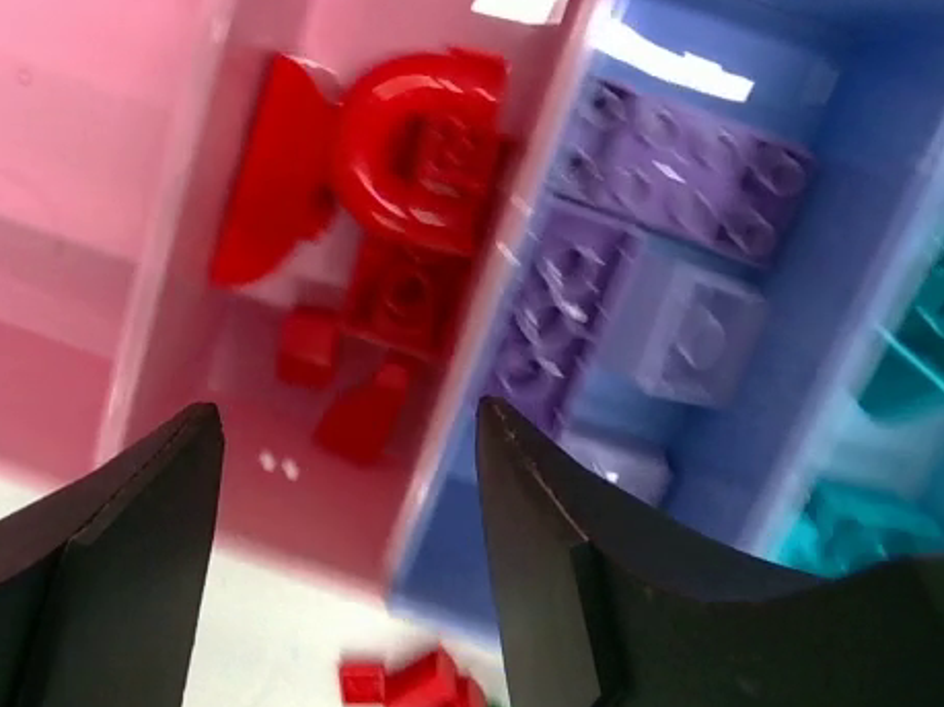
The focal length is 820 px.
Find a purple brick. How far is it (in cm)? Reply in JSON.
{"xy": [671, 167], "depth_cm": 20.7}
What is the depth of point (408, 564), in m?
0.201
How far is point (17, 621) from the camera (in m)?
0.064
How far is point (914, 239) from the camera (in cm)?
16.0
